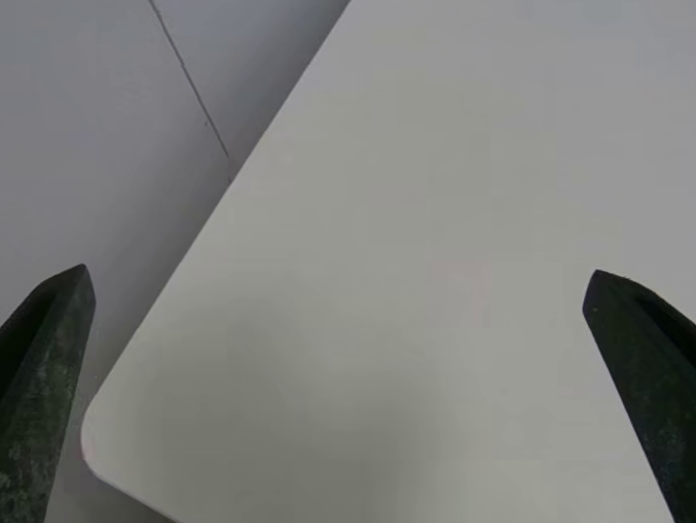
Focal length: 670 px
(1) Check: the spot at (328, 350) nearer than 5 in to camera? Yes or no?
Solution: no
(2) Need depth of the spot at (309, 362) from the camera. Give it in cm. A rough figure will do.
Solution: That's 29 cm.
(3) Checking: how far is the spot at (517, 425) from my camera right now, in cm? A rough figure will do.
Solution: 26 cm from the camera.
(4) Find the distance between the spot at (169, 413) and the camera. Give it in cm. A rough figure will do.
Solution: It's 29 cm away.
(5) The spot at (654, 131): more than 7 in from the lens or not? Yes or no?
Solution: yes
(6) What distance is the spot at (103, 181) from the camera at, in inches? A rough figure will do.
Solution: 13 in.
